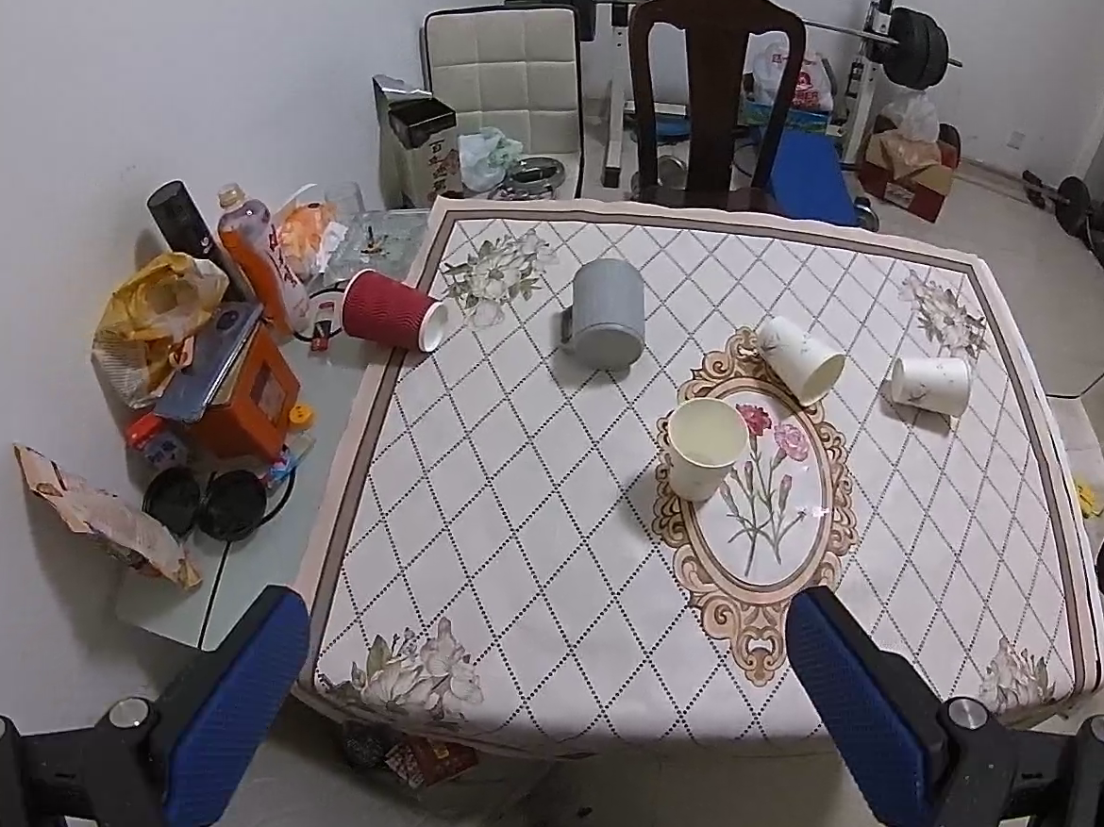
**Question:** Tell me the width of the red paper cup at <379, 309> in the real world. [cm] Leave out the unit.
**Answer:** 7.6

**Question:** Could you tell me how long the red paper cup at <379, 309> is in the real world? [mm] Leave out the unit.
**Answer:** 134

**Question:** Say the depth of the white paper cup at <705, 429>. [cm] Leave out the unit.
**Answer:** 51.1

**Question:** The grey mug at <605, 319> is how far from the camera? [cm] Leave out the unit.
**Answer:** 60.4

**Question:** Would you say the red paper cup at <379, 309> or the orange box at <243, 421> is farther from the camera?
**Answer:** red paper cup

